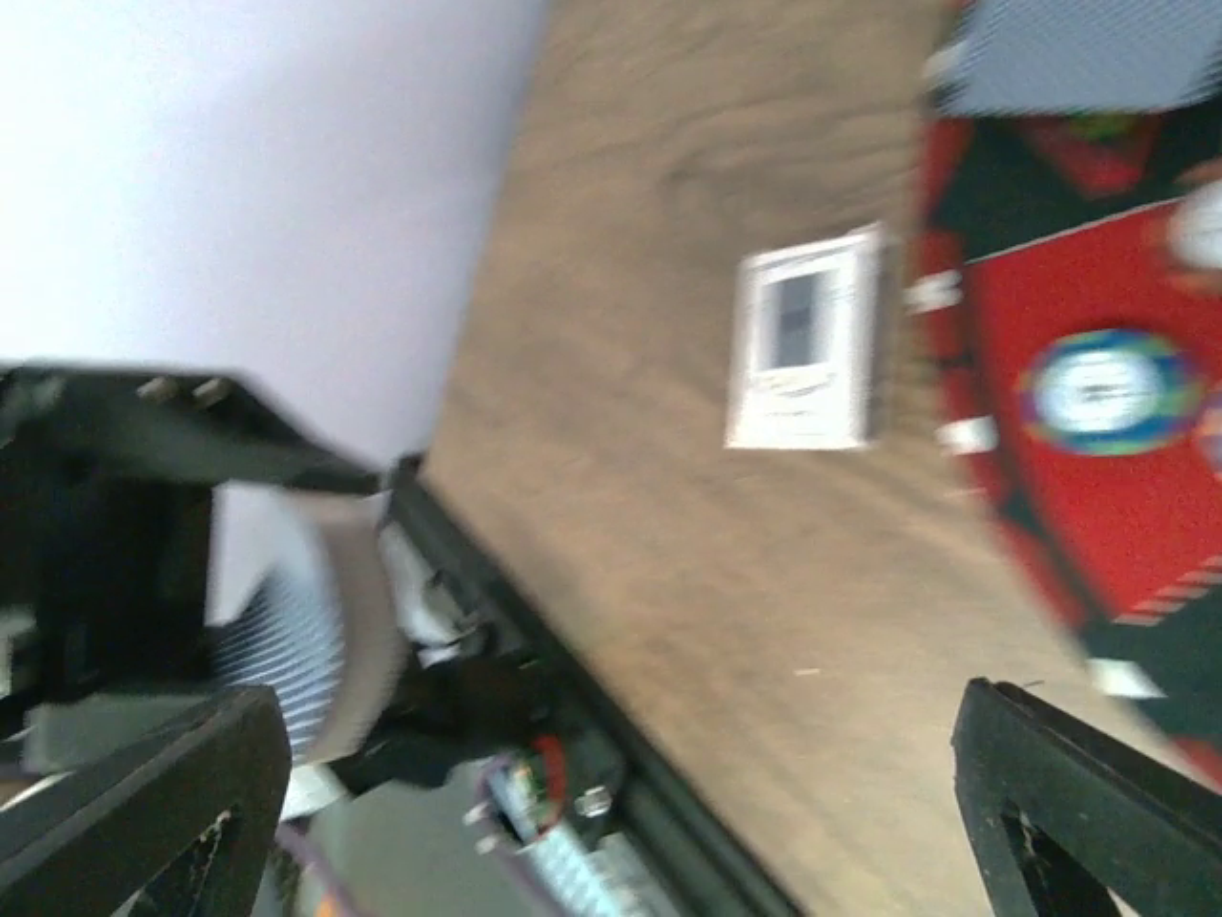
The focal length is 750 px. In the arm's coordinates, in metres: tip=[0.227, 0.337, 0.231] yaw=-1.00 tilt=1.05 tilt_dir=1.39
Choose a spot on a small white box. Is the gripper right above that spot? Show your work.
Small white box: at (808, 297)
Where the gripper would land: (1174, 660)
Offset right in the image ≈ -0.109 m
Offset up in the image ≈ 0.147 m
Image right, in the arm's axes = (cos(yaw), sin(yaw)) = (cos(-1.00), sin(-1.00)) = (0.540, -0.841)
Image up, in the arm's axes = (-sin(yaw), cos(yaw)) = (0.841, 0.540)
Move = offset right · image right + offset up · image up = -0.109 · (0.540, -0.841) + 0.147 · (0.841, 0.540) = (0.065, 0.171) m
Target = tip + move = (0.227, 0.337) + (0.065, 0.171) = (0.292, 0.508) m
Length of the move = √(0.065² + 0.171²) = 0.183 m
Lined up (within 0.02 m)? 0.183 ≥ 0.02, so no
